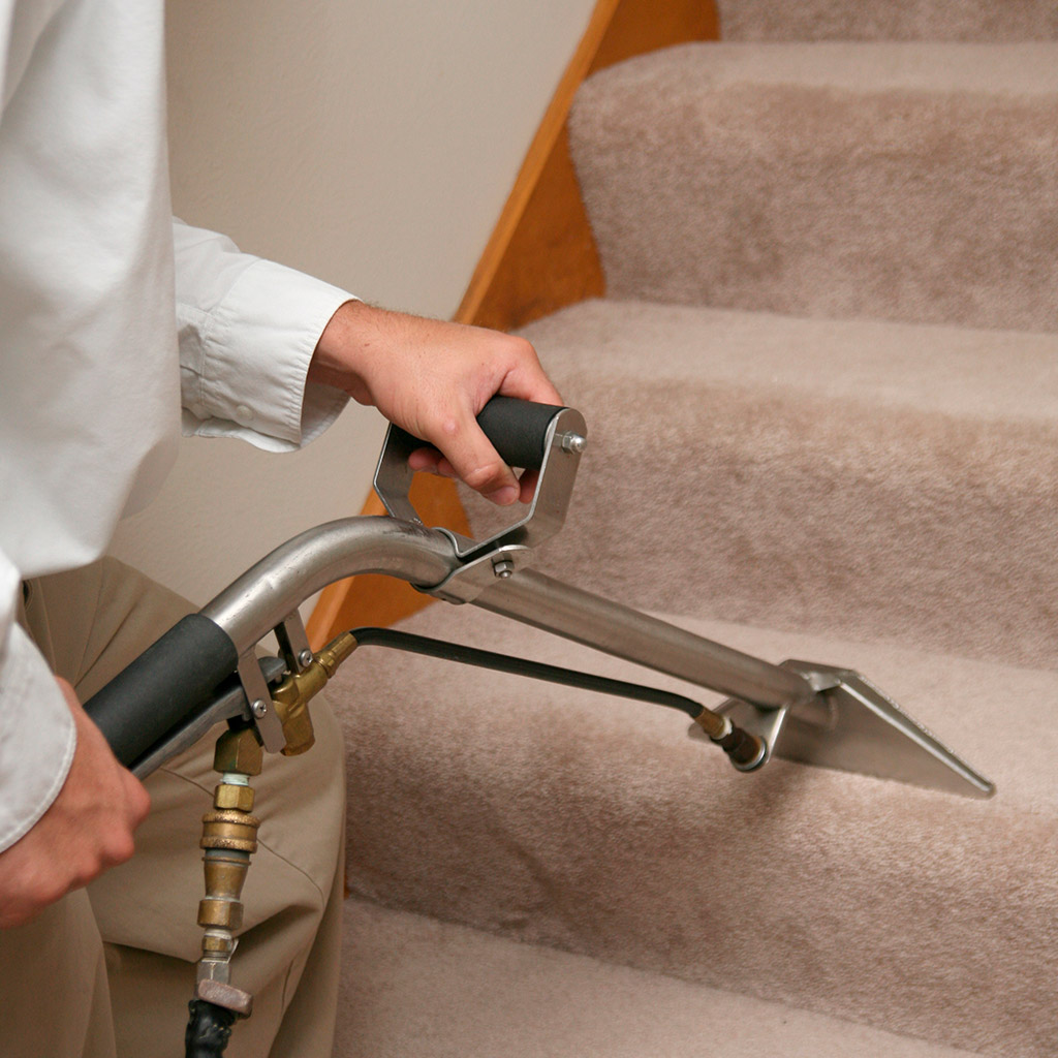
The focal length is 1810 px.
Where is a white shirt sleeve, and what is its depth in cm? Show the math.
Pixel: (251, 344)
Endpoints: (209, 231), (289, 449)
Apparent span = sqrt((289 - 209)^2 + (449 - 231)^2) = 232 px
Physical span ≈ 15.9 cm
Distance from the camera = focal length * physical span / apparent span = 1810 * 15.9 / 232 = 124.0 cm
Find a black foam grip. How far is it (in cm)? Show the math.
Pixel: (162, 686)
Endpoints: (105, 739), (223, 629)
Apparent span = sqrt((223 - 105)^2 + (739 - 629)^2) = 161 px
Physical span ≈ 8.6 cm
Distance from the camera = focal length * physical span / apparent span = 1810 * 8.6 / 161 = 96.7 cm
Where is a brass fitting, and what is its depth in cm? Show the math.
Pixel: (226, 857)
Endpoints: (204, 997), (239, 733)
Apparent span = sqrt((239 - 204)^2 + (997 - 733)^2) = 266 px
Physical span ≈ 14.9 cm
Distance from the camera = focal length * physical span / apparent span = 1810 * 14.9 / 266 = 101.4 cm
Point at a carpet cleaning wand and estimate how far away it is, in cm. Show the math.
Pixel: (492, 582)
Endpoints: (86, 709), (968, 766)
Apparent span = sqrt((968 - 86)^2 + (766 - 709)^2) = 884 px
Physical span ≈ 54.1 cm
Distance from the camera = focal length * physical span / apparent span = 1810 * 54.1 / 884 = 110.8 cm
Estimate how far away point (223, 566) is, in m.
1.623
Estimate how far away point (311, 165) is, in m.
1.637
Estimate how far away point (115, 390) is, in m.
1.077
